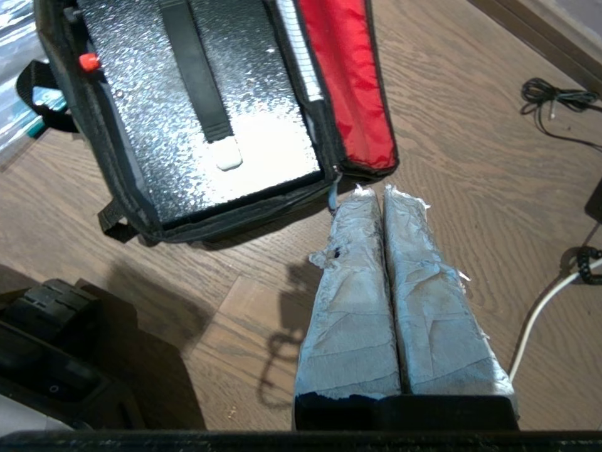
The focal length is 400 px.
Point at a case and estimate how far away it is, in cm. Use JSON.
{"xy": [149, 132], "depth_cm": 38.3}
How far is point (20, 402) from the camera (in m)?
0.280
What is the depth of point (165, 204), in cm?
38.1
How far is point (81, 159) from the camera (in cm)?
52.9
